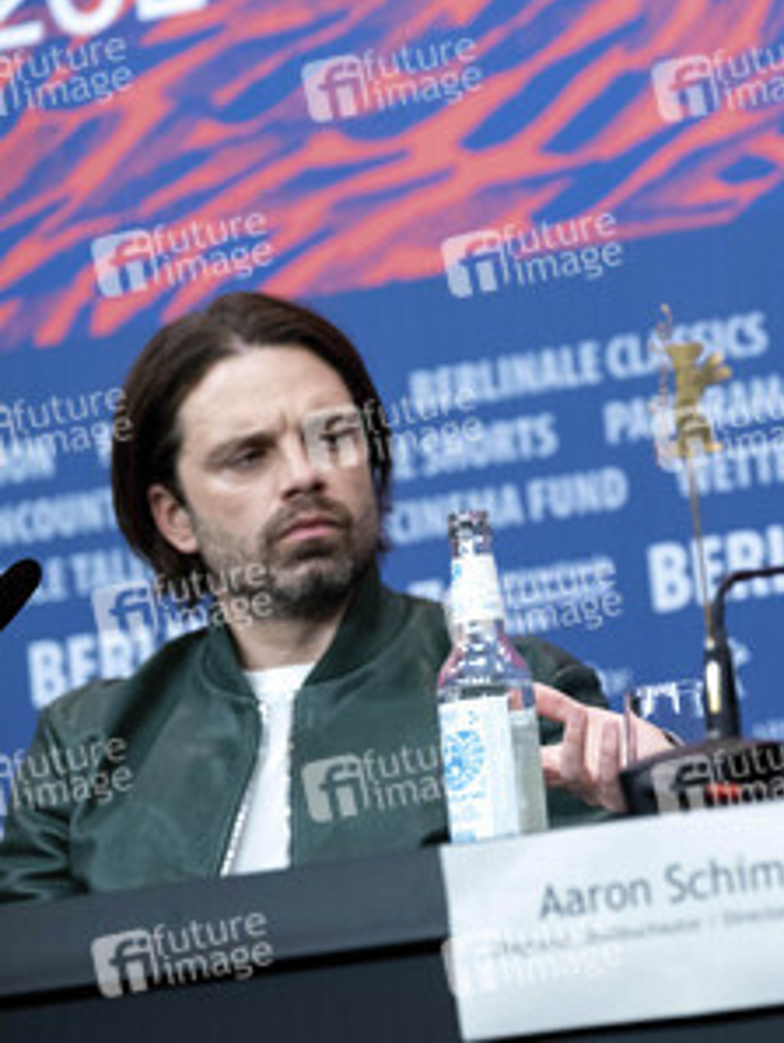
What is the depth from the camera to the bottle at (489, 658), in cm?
320.0
